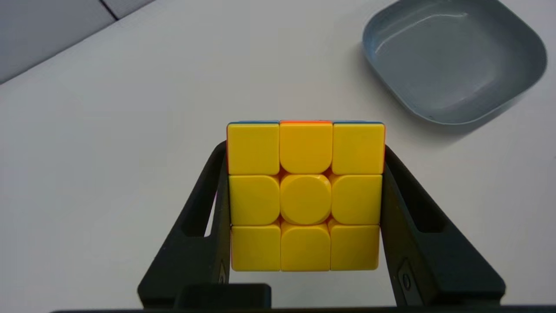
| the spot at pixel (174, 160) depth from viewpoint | 27 centimeters. |
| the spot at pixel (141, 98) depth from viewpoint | 29 centimeters. |
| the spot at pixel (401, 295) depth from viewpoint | 9 centimeters. |
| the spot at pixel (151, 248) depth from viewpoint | 24 centimeters. |
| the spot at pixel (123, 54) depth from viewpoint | 31 centimeters. |
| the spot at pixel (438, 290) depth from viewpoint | 7 centimeters. |
